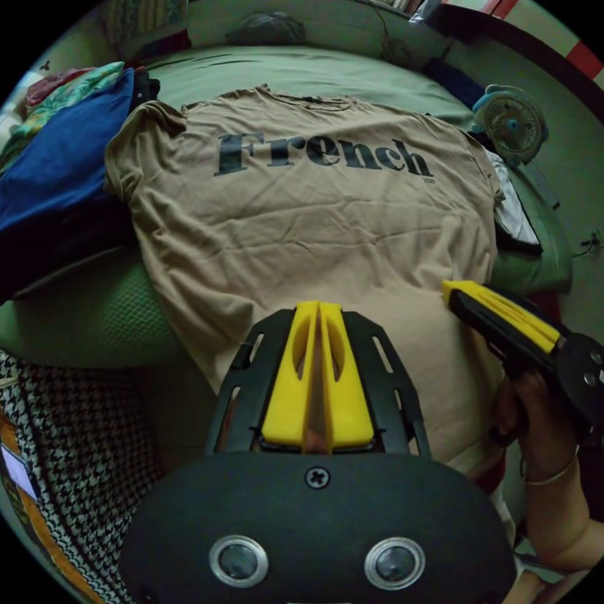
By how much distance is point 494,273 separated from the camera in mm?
263

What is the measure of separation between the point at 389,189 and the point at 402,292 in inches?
6.34

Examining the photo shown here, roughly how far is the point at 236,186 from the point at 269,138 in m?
0.107

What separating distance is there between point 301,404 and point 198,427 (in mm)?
627

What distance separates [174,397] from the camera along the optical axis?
516mm

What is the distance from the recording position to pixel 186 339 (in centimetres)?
20.5

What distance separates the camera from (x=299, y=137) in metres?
0.265

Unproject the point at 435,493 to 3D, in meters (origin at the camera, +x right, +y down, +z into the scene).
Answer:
(0.035, 0.051, 0.034)

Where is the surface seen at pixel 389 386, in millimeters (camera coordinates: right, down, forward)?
(33, 32, 73)

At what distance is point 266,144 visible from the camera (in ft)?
0.844

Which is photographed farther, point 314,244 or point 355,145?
point 355,145

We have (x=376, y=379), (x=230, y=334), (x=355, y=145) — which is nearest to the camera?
(x=376, y=379)

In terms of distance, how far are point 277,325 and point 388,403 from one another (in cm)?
6.3

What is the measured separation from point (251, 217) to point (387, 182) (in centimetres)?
20.1

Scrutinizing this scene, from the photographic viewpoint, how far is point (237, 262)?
0.703 ft

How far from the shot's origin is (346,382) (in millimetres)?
76

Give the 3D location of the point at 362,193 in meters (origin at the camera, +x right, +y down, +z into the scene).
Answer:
(0.076, -0.143, 0.251)

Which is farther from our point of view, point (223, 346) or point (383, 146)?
point (383, 146)

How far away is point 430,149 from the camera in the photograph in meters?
0.308

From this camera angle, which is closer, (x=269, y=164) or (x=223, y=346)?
(x=223, y=346)

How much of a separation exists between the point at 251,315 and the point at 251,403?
13.6 centimetres

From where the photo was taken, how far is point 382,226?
238 mm

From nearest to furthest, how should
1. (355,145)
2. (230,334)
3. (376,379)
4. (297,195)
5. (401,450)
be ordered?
(401,450) → (376,379) → (230,334) → (297,195) → (355,145)
